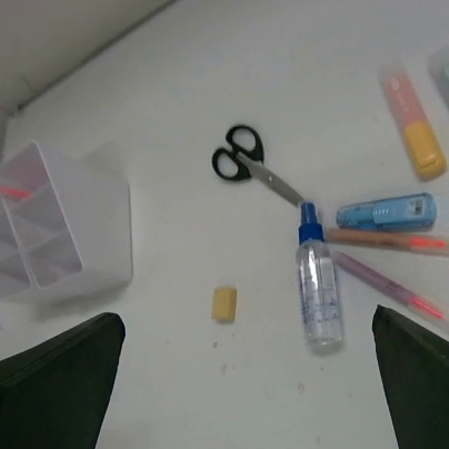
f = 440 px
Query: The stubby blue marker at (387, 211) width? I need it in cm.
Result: 2.7
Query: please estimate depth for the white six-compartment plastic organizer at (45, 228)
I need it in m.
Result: 0.570
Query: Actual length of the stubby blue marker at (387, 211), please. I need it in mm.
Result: 85
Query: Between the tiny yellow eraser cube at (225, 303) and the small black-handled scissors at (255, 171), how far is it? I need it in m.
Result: 0.144
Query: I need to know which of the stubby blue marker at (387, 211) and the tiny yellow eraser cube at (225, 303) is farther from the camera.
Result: tiny yellow eraser cube
